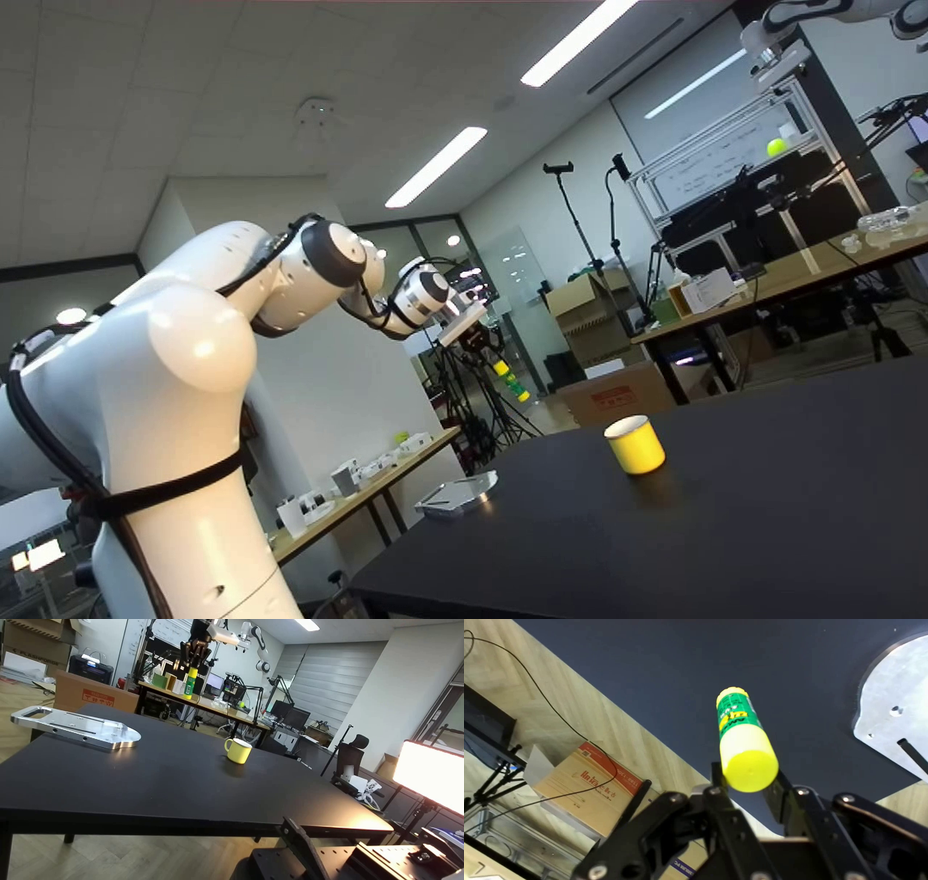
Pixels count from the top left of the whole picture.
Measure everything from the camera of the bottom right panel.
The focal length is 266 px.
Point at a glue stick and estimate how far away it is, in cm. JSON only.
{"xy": [748, 764], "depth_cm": 14.1}
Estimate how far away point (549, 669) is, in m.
1.381
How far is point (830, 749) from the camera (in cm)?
43.7
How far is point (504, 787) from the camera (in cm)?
182.1
